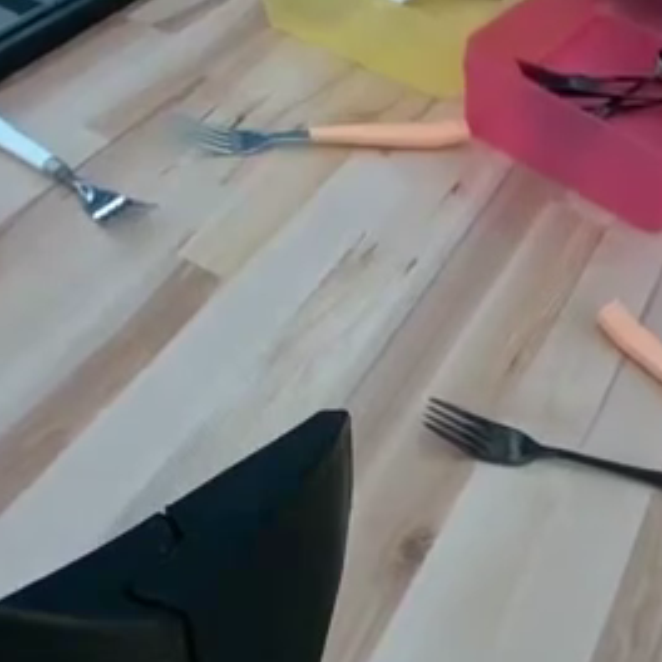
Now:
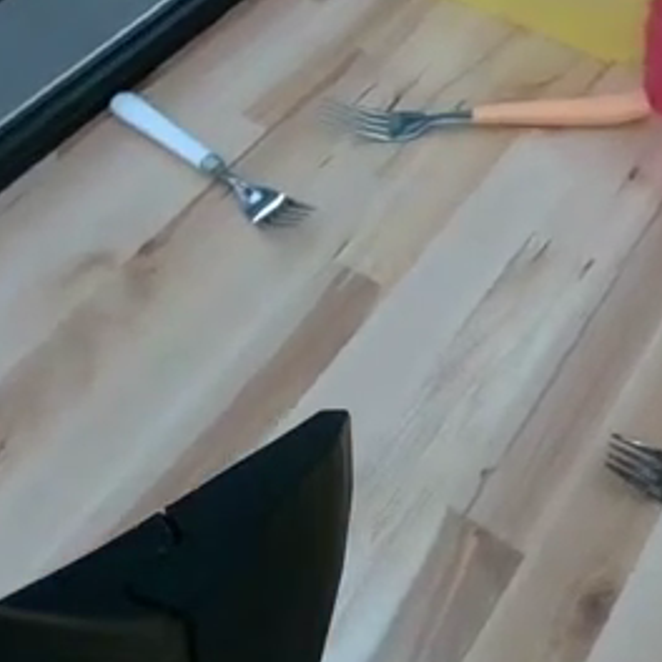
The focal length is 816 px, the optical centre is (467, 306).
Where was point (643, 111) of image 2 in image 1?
[463, 136]
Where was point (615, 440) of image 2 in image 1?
[437, 405]
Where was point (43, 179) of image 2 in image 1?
out of view
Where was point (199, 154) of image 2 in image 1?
[41, 157]
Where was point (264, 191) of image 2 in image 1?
[106, 193]
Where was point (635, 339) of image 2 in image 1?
[455, 323]
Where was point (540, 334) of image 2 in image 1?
[368, 319]
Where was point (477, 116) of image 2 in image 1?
[314, 136]
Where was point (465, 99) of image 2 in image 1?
[303, 121]
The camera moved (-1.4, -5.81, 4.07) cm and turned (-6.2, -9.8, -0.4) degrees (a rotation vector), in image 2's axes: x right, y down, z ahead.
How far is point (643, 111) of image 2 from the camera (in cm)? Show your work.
Same point in image 1: (463, 136)
Lens distortion: small
With the camera's turn undone = (463, 136) rotated by (6.2, 9.8, 0.4) degrees = (608, 38)
Parallax in y = 38 − 111 = -73 px
Pixels from centre = 38 − 306 = -268 px
Depth = (focal length × move down − pixels from centre × move ahead) / parallax = (816 × (-5.81) − (-268) × 4.07) / (-73) = (-4740.96 − (-1090.76)) / (-73) = -3650.2 / (-73) = 50.0 cm
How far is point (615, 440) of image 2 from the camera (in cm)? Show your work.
Same point in image 1: (437, 405)
Lens distortion: small
With the camera's turn undone = (437, 405) rotated by (6.2, 9.8, 0.4) degrees = (577, 317)
Parallax in y = 317 − 440 = -123 px
Pixels from centre = 317 − 306 = 11 px
Depth = (focal length × move down − pixels from centre × move ahead) / parallax = (816 × (-5.81) − 11 × 4.07) / (-123) = (-4740.96 − 44.77) / (-123) = -4785.73 / (-123) = 38.9 cm
